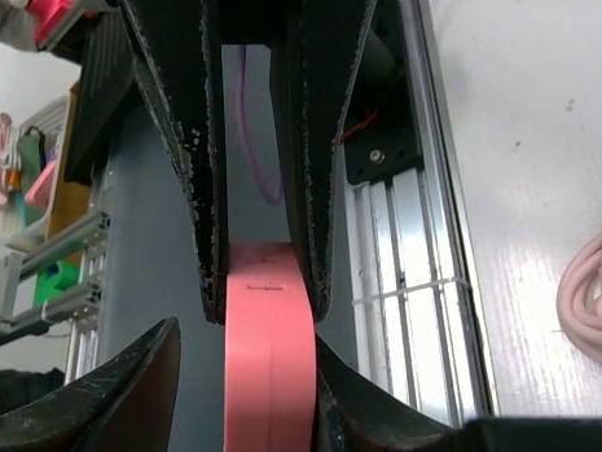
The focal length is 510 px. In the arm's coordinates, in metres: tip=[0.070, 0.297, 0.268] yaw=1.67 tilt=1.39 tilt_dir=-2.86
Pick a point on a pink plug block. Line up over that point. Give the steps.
Pink plug block: pixel (271, 329)
Going straight down, the gripper lands at: (528, 422)
Error right in the image ≈ 0.039 m, after correcting for the viewing angle (in raw pixels, the point is left of the landing spot)
Error up in the image ≈ -0.016 m, after correcting for the viewing angle (in raw pixels, the point is above the landing spot)
Image right, in the arm's axes = (cos(yaw), sin(yaw)) = (cos(1.67), sin(1.67)) = (-0.099, 0.995)
Image up, in the arm's axes = (-sin(yaw), cos(yaw)) = (-0.995, -0.099)
Move = error right × image right + error up × image up = 0.039 × (-0.099, 0.995) + (-0.016) × (-0.995, -0.099) = (0.012, 0.040) m
Target = tip + move = (0.070, 0.297) + (0.012, 0.040) = (0.082, 0.337) m
Length of the move = √(0.012² + 0.040²) = 0.042 m
Lined up already (within 0.02 m)? 0.042 ≥ 0.02, so no
